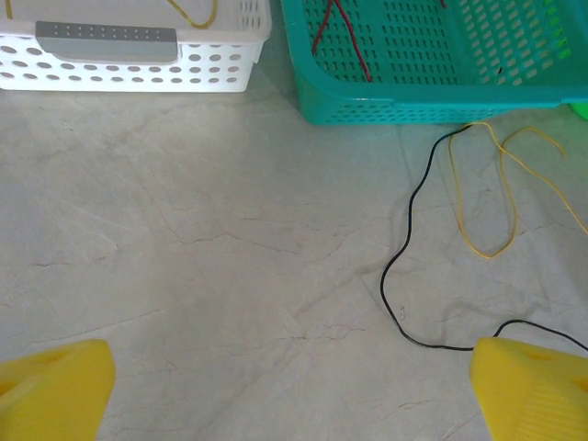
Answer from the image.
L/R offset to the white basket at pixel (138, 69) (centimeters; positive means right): -11
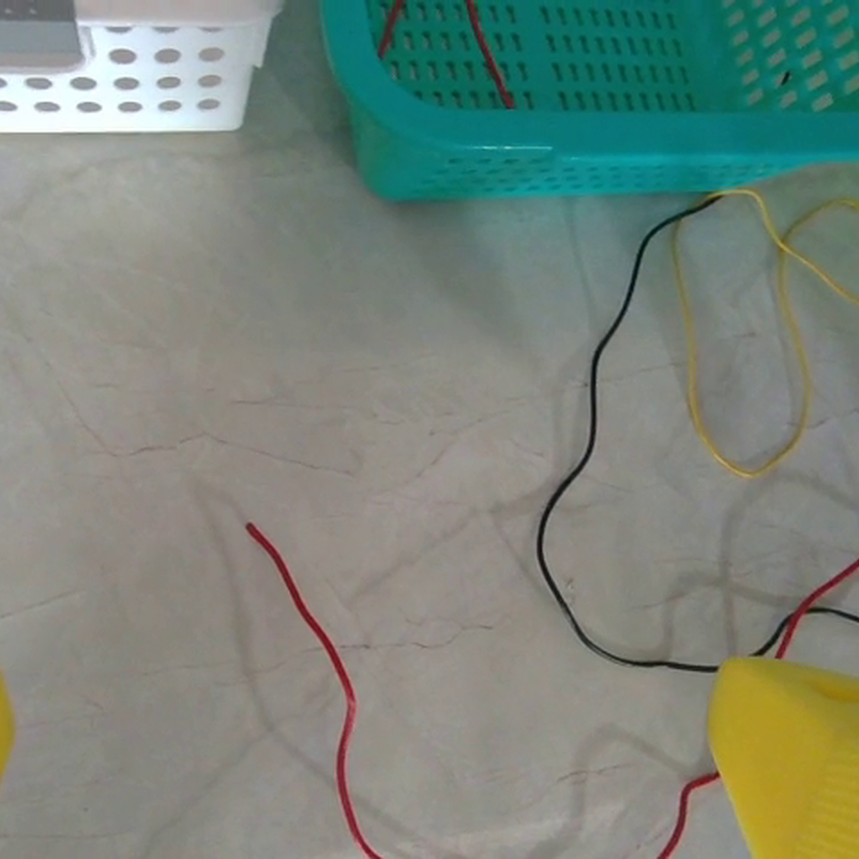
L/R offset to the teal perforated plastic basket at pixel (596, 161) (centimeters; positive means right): 7
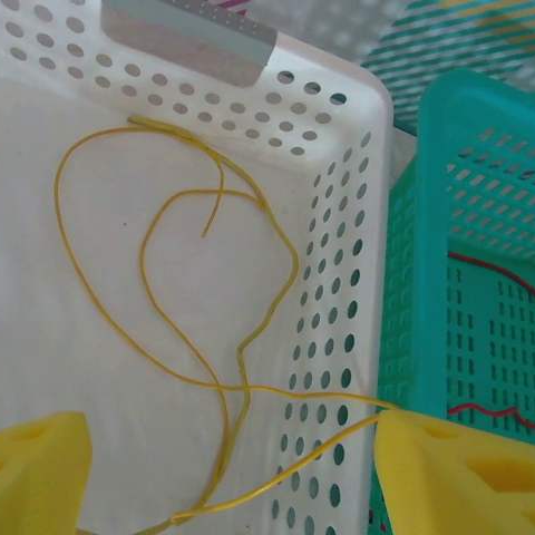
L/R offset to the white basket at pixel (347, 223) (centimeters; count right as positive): 6
